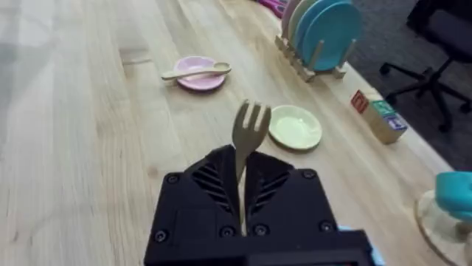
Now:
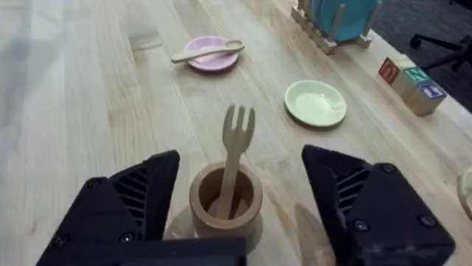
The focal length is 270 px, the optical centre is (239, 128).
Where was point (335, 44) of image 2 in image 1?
[313, 73]
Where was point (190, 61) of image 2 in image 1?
[179, 79]
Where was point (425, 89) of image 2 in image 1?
[389, 121]
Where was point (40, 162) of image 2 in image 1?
[25, 171]
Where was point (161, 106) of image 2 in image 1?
[149, 121]
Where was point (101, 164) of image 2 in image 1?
[88, 175]
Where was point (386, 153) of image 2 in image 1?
[354, 176]
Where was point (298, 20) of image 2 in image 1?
[281, 47]
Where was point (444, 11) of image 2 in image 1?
[411, 43]
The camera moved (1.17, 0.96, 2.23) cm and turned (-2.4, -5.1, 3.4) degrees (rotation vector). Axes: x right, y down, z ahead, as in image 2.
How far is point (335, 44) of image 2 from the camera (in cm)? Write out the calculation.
Same point in image 1: (313, 73)
Lens distortion: small
With the camera's turn undone = (313, 73) rotated by (2.4, 5.1, -3.4) degrees = (337, 54)
Shift in y = 54 - 44 = 10 px
Pixels from centre = 54 - 128 = -74 px
Depth = (focal length · move down - pixels from centre · move ahead) / shift = (270 · 0.96 - (-74) · 2.23) / 10 = (259.2 - (-165.02)) / 10 = 424.22 / 10 = 42.4 cm
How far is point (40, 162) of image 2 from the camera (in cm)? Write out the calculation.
Same point in image 1: (25, 171)
Lens distortion: small
With the camera's turn undone = (25, 171) rotated by (2.4, 5.1, -3.4) degrees = (65, 168)
Shift in x = 65 - 40 = 25 px
Pixels from centre = 65 - 239 = -174 px
Depth = (focal length · move right - pixels from centre · move ahead) / shift = (270 · 1.17 - (-174) · 2.23) / 25 = (315.9 - (-388.02)) / 25 = 703.92 / 25 = 28.2 cm
